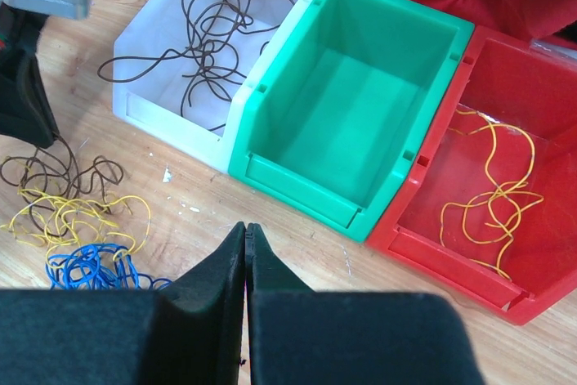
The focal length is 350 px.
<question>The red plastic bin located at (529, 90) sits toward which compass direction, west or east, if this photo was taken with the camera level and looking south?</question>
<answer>west</answer>
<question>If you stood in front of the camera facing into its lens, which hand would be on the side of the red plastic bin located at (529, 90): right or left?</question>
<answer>left</answer>
